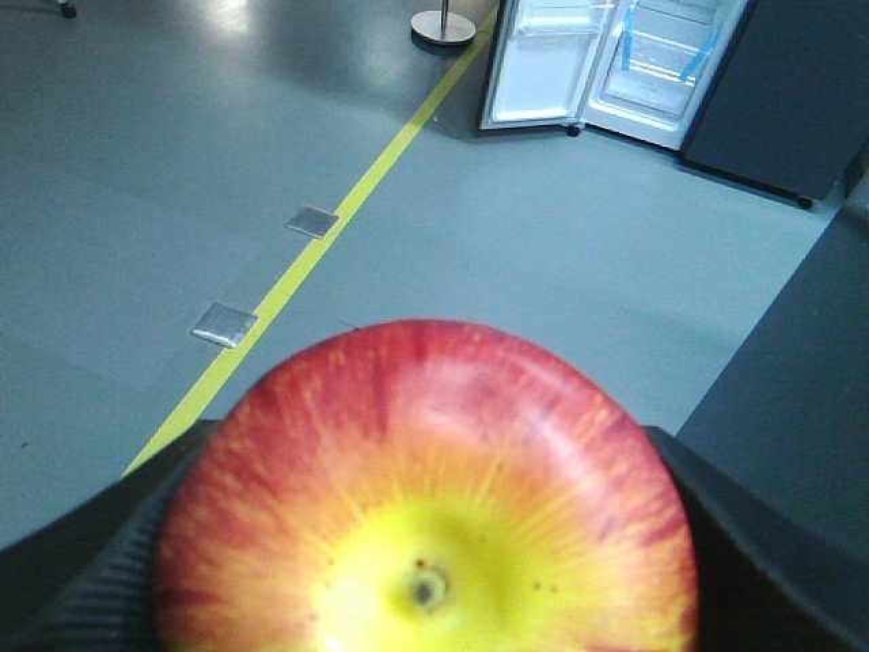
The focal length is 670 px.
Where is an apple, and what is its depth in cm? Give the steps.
Pixel: (428, 503)
Edges: (179, 486), (674, 486)
Span in pixels = 674 - 179 = 495 px
Actual span: about 6.7 cm
Depth = focal length * actual span / span in pixels = 670 * 6.7 / 495 = 9.1 cm
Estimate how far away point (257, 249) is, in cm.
183.2
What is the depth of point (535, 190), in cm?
216.0
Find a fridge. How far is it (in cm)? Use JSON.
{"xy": [659, 61], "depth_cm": 226.1}
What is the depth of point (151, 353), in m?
1.558
